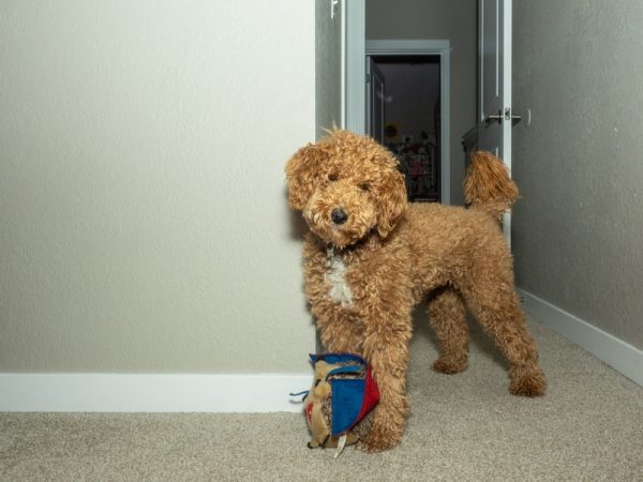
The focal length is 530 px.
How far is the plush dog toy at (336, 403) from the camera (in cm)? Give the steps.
Endpoints: (337, 354), (337, 455)
Actual span ≈ 26.6 cm
Span in pixels = 455 − 354 = 101 px
Distance = focal length × actual span ÷ span in pixels = 530 × 26.6 ÷ 101 = 139.6 cm
